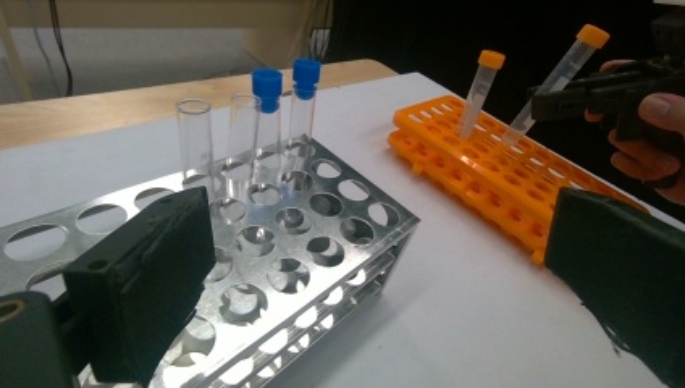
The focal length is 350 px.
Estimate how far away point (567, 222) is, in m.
0.085
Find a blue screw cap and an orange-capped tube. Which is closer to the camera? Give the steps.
Blue screw cap: at (267, 76), depth ≈ 17.8 cm
Orange-capped tube: at (491, 60), depth ≈ 31.1 cm
Depths: 17.8 < 31.1
Closer: blue screw cap
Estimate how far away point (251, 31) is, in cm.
207.0
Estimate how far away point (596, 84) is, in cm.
30.6
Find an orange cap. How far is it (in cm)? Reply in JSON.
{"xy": [593, 36], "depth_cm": 27.5}
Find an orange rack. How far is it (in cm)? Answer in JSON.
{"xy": [504, 180], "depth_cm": 31.3}
